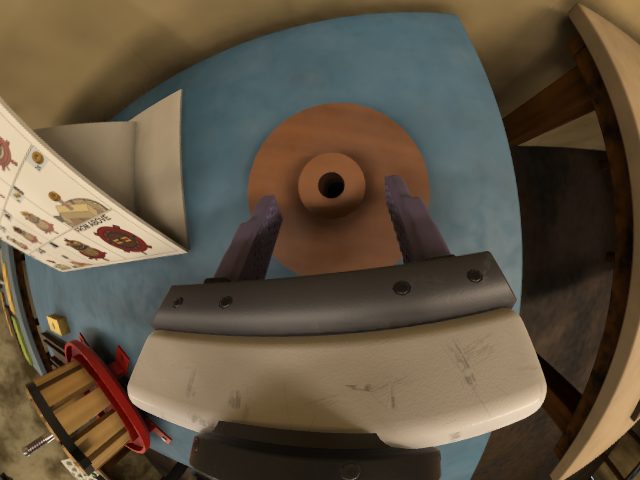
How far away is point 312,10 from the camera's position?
0.182 meters

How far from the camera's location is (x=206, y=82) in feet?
0.689

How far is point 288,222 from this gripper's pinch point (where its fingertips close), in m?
0.050

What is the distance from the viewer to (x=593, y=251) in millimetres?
721

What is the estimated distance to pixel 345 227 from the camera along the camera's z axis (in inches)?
7.09

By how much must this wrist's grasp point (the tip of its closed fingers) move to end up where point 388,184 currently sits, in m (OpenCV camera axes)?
(0.031, -0.005, -0.022)

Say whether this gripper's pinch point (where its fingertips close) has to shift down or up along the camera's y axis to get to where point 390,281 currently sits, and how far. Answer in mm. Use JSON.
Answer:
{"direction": "down", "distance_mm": 37}

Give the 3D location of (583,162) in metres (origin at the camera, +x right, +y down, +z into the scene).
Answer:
(1.423, -0.419, 0.694)

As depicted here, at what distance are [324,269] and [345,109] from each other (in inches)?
5.01

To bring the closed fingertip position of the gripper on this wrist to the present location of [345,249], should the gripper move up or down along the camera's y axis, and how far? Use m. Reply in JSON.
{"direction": "down", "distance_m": 0.033}

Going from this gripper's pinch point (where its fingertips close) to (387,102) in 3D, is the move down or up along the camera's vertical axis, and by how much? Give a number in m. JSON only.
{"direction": "up", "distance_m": 0.094}

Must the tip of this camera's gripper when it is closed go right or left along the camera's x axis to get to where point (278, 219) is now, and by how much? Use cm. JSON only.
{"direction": "left", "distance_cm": 3.3}

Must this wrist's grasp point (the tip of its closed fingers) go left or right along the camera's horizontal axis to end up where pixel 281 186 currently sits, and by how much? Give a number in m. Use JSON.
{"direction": "left", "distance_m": 0.037}

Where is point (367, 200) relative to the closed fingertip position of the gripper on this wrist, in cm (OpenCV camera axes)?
(2.8, -0.3, 2.5)

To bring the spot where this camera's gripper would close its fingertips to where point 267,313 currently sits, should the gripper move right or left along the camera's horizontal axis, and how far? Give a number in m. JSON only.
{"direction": "left", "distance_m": 0.021}

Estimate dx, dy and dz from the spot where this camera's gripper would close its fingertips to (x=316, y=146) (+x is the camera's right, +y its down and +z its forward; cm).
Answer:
(-0.9, -4.6, 2.8)

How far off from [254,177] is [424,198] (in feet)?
0.442

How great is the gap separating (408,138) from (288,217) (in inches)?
4.40

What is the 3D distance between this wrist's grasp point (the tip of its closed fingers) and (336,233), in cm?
3.8

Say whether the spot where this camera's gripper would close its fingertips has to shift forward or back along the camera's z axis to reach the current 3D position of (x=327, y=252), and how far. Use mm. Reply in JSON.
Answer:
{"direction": "forward", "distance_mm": 34}
